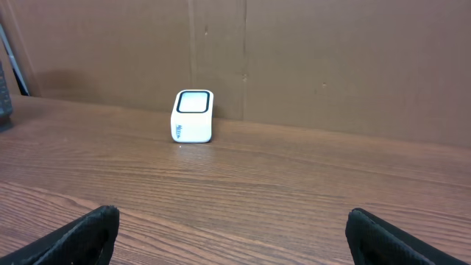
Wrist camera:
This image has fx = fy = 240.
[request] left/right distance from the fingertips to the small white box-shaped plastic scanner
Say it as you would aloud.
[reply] Left by nine centimetres
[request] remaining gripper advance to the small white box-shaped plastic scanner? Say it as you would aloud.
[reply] Forty-two centimetres
